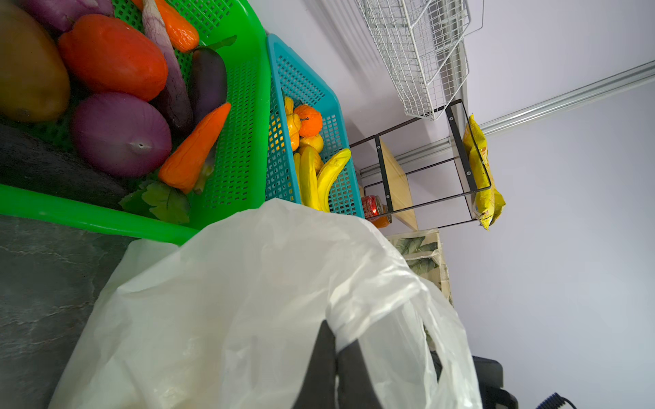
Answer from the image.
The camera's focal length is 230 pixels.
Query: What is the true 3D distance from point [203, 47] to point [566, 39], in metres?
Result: 0.768 m
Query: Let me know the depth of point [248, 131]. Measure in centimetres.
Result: 32.1 cm
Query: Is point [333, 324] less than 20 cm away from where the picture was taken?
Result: Yes
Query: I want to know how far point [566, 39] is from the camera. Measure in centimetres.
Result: 53.0 cm
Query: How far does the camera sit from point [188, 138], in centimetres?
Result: 27.1 cm
